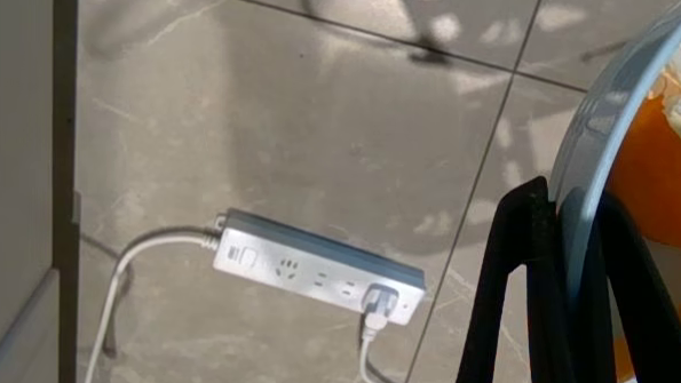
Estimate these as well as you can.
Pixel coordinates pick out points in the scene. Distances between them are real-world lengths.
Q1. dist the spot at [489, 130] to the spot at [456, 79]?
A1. Approx. 6.2 centimetres

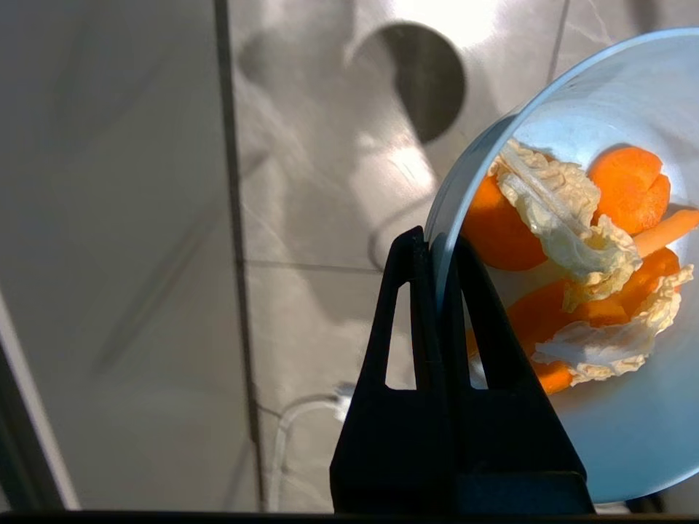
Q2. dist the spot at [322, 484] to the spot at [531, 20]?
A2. Approx. 84.9 centimetres

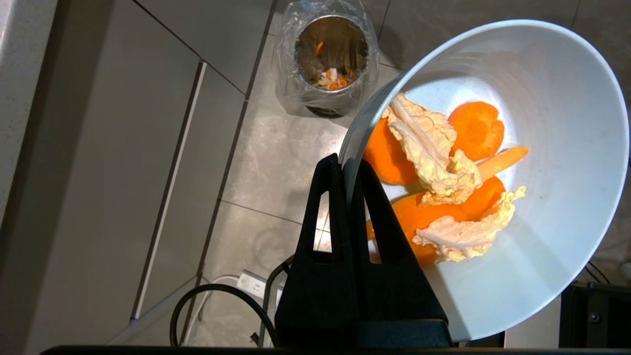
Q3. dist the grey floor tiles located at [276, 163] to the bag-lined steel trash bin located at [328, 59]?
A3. Approx. 37.7 centimetres

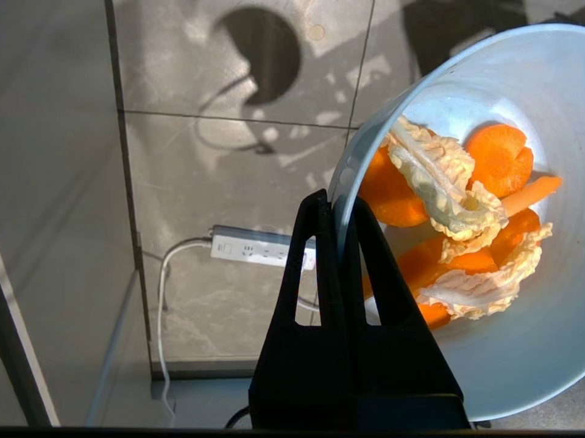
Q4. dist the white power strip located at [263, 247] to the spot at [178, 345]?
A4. Approx. 36.6 centimetres

